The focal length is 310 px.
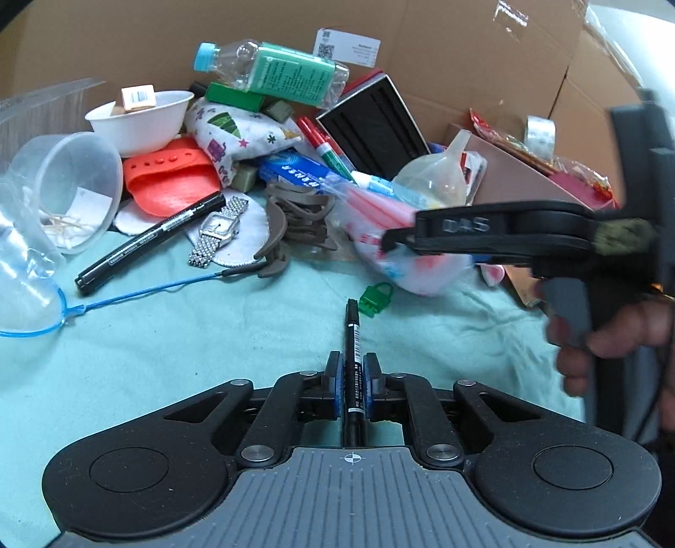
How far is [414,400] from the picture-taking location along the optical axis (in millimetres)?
85

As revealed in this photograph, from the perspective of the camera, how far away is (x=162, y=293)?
0.178 m

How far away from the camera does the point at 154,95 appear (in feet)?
0.650

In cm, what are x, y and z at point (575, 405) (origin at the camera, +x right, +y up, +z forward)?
(18.0, -9.5, 18.9)

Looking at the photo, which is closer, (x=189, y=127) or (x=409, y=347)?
(x=409, y=347)

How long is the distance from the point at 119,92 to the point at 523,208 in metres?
0.431

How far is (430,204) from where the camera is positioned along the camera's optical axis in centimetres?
34.0

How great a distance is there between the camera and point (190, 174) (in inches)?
9.92

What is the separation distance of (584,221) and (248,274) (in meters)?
0.201

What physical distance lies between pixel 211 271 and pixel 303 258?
0.072 meters

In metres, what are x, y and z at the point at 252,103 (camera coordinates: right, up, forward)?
(-0.101, 0.191, 0.279)

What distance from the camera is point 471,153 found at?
0.349 meters

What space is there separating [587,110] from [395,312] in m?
0.626

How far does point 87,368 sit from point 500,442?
7.28 inches

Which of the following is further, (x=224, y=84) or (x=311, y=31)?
(x=311, y=31)

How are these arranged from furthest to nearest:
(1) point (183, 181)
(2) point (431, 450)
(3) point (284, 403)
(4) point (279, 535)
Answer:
(1) point (183, 181)
(3) point (284, 403)
(2) point (431, 450)
(4) point (279, 535)

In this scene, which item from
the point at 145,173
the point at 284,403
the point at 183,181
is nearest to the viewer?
the point at 284,403

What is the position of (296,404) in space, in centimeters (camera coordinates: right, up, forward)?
(-1.5, -3.3, 8.2)

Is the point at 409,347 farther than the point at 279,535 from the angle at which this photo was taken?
Yes

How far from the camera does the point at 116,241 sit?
0.203 meters

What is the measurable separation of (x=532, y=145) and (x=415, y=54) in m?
0.224

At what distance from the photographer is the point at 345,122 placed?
330 mm

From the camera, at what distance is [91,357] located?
0.416 feet
